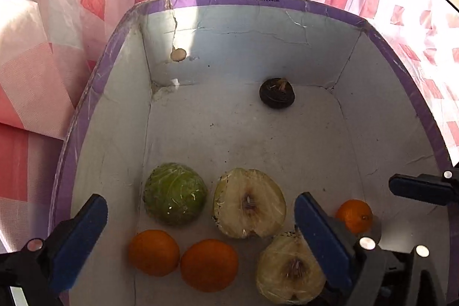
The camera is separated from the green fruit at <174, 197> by 18.1 cm.
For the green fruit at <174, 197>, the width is 5.4 cm.
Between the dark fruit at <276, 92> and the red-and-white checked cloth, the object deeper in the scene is the dark fruit.
